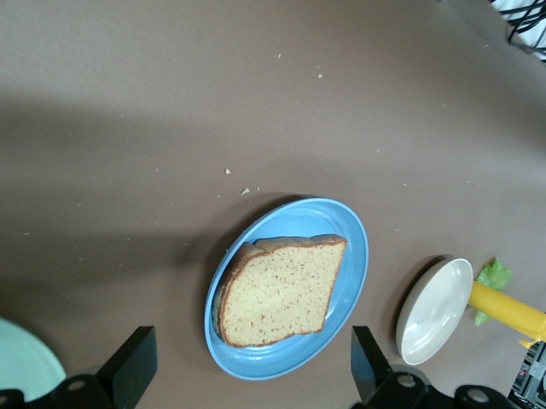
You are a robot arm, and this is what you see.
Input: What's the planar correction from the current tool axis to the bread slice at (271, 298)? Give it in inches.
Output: Right 0.2 in, then down 1.6 in.
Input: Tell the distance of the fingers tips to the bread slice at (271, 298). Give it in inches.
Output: 6.4 in.
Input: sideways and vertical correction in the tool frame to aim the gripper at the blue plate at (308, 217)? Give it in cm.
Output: Right 4.3 cm, then up 3.7 cm.
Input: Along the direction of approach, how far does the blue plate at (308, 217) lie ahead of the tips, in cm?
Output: 18.1 cm.
